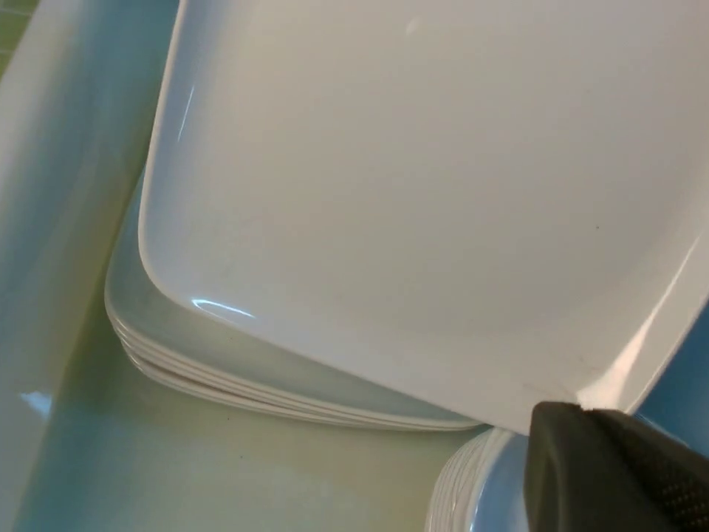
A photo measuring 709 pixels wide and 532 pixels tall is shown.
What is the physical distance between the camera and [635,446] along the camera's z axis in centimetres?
9.8

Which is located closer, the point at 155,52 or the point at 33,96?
the point at 33,96

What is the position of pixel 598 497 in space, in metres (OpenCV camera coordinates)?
(0.030, 0.029, 0.084)

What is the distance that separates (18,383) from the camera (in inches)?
12.56

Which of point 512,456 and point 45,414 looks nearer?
point 512,456

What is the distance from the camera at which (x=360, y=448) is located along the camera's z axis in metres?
0.390

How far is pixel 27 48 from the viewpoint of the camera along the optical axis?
0.991 ft

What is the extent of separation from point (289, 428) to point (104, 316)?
0.422 ft

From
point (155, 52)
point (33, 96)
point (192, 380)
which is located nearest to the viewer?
point (33, 96)

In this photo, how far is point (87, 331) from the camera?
1.275 ft

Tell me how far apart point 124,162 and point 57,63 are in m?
0.099

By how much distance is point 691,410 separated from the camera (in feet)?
1.207

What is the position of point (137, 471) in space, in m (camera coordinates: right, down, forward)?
(-0.118, 0.112, 0.361)

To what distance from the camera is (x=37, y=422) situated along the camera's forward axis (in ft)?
1.162

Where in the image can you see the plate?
[451, 207]

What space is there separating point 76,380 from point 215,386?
0.295 feet

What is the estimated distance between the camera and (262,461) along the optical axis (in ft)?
1.235

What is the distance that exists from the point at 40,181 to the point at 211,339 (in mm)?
115
